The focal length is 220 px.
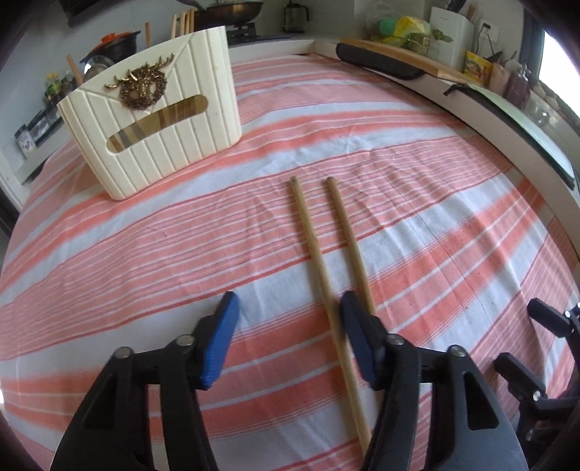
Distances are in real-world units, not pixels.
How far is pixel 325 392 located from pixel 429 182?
0.191 meters

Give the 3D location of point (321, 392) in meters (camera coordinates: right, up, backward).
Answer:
(0.017, -0.078, -0.095)

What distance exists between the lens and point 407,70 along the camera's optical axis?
291 millimetres

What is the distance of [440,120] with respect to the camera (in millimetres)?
259

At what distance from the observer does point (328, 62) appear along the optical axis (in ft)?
1.452

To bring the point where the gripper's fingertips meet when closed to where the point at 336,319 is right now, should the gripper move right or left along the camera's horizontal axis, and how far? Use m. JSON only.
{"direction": "right", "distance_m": 0.027}

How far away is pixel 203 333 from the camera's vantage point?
3.15 inches

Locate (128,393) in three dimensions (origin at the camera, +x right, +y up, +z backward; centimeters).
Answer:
(-4.9, -4.8, -4.3)

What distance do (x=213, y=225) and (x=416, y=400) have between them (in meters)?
0.154

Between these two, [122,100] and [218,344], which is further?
[122,100]

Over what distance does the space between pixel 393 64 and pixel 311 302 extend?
478mm

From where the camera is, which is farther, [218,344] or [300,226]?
[300,226]

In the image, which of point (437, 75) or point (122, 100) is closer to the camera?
point (122, 100)

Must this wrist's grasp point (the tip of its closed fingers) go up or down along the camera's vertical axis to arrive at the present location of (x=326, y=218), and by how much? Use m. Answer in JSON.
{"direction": "up", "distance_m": 0.050}

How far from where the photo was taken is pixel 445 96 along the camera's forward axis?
0.243m

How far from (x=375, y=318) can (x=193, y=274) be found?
4.33 inches

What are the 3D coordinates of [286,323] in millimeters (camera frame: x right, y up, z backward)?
(-1, -46, -117)

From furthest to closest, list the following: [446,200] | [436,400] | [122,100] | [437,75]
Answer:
[437,75]
[446,200]
[122,100]
[436,400]

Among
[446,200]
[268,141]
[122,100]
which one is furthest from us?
[268,141]

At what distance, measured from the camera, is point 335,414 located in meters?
0.087

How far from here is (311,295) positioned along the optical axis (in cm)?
12.6

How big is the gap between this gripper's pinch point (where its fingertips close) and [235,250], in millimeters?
46

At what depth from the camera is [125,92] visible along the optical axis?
0.109 metres

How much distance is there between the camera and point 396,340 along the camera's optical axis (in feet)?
0.239

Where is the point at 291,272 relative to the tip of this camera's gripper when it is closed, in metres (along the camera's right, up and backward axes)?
(0.002, 0.015, -0.003)

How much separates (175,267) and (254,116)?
202 millimetres

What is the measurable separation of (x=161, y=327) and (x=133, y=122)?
16.0 centimetres
